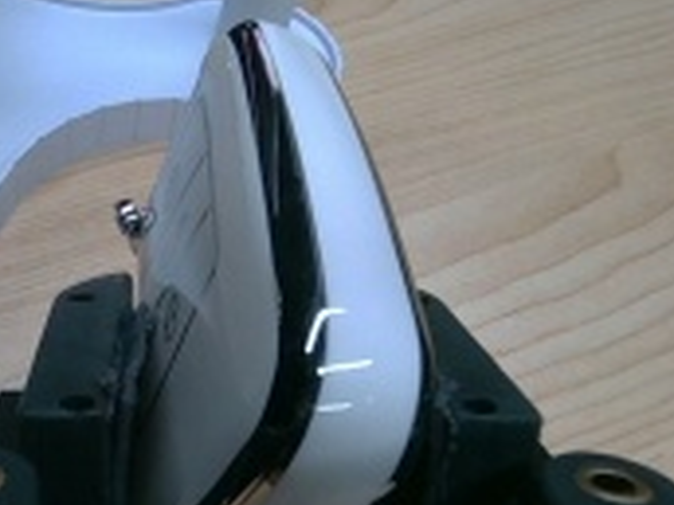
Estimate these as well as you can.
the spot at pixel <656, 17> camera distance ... 0.360 metres.
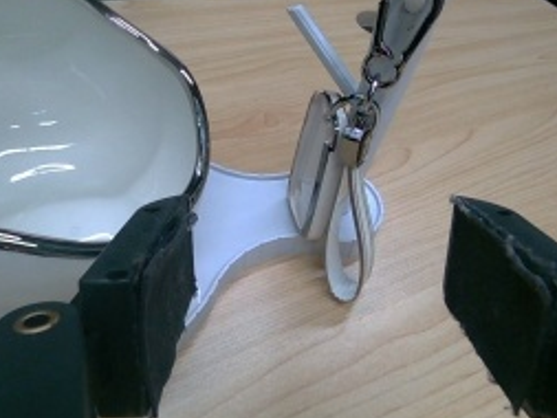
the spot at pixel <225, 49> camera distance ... 0.374 metres.
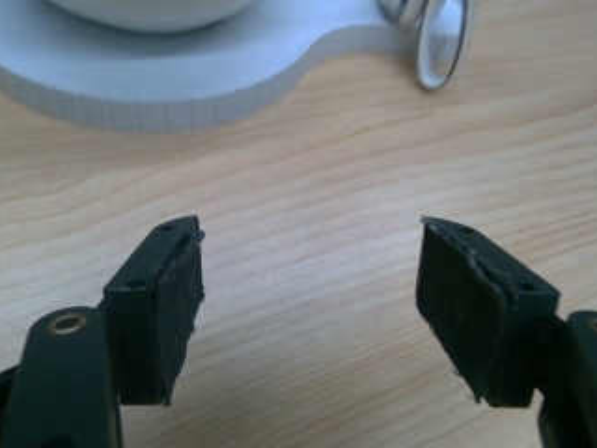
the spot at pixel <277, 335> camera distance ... 0.127 metres.
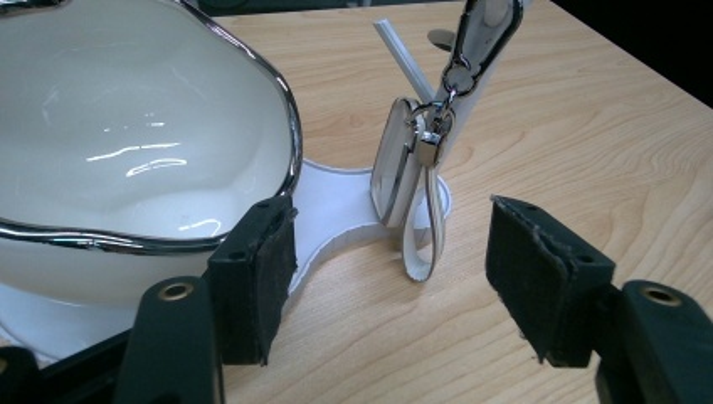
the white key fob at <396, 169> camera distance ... 0.199 metres.
